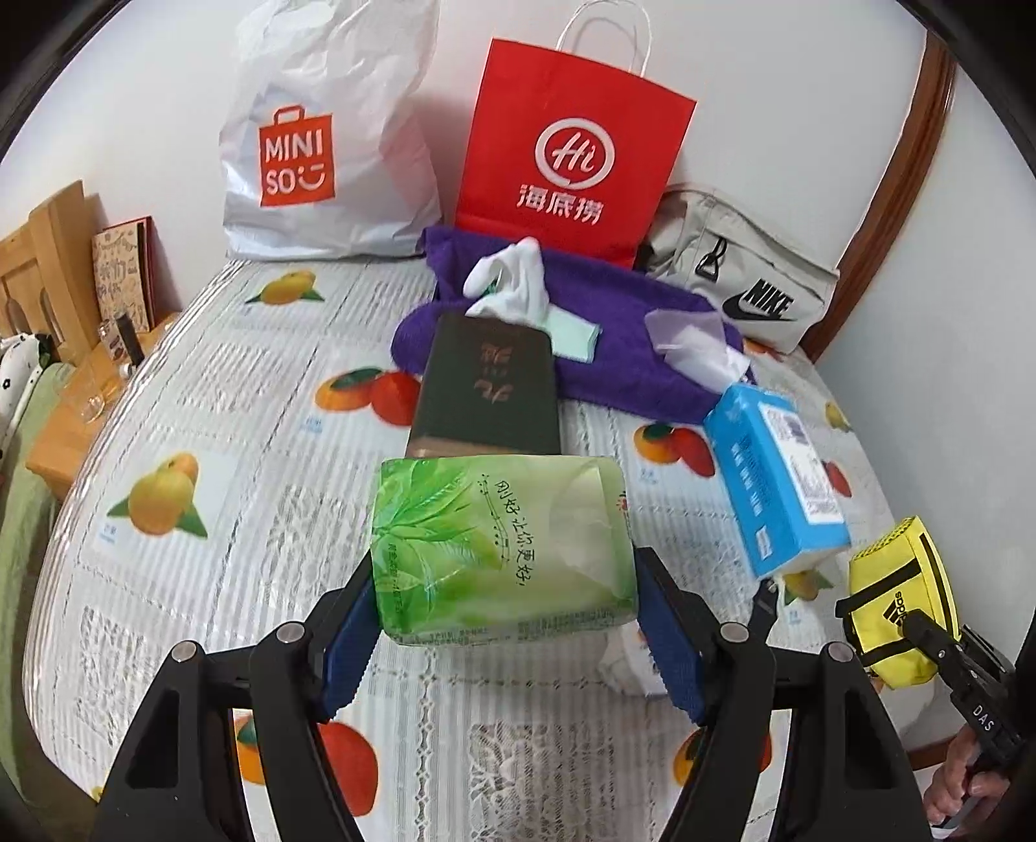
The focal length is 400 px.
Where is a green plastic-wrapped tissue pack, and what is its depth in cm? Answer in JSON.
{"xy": [484, 548], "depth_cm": 9.9}
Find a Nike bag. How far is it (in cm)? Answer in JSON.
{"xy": [768, 287], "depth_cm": 43.4}
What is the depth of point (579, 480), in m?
0.12
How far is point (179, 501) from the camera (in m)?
0.18
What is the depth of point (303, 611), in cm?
17.5
